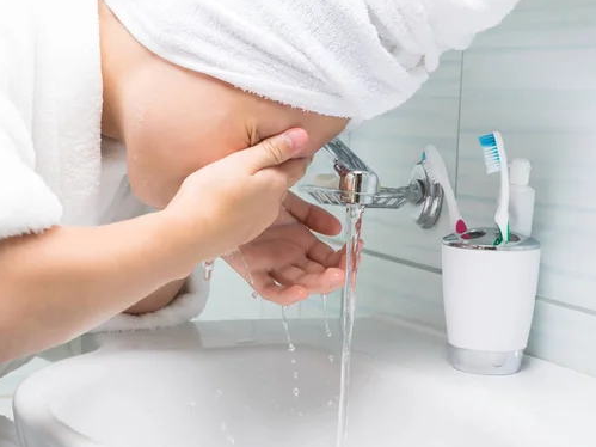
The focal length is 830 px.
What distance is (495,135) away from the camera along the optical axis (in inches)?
31.7

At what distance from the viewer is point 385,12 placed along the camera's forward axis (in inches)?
26.6

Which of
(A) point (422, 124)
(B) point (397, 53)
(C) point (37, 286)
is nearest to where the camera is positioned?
(C) point (37, 286)

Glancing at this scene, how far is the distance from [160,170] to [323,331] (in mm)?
349

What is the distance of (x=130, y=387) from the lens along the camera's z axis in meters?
0.85

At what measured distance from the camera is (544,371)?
0.83m

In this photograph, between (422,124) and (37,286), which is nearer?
(37,286)

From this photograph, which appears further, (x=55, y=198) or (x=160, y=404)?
(x=160, y=404)

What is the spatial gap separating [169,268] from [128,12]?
0.24 metres

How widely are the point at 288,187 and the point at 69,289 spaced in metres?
0.24

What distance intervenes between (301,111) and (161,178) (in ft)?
0.48

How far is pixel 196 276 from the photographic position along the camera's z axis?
1067 millimetres

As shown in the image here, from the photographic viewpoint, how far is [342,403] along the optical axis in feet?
2.60

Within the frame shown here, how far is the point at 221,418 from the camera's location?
871 mm

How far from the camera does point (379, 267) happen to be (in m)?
1.12

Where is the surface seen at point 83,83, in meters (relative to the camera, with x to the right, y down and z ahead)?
(-0.20, -0.13, 0.77)

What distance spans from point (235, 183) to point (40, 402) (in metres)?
0.25

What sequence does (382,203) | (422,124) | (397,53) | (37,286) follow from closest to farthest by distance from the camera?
(37,286) < (397,53) < (382,203) < (422,124)

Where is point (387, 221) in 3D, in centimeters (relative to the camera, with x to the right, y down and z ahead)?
(12, 0, 110)

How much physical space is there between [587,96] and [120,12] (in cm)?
45

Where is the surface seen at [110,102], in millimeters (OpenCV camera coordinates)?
(-177, -115, 790)

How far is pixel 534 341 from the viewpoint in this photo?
2.86 ft

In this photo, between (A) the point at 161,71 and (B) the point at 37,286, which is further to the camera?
(A) the point at 161,71
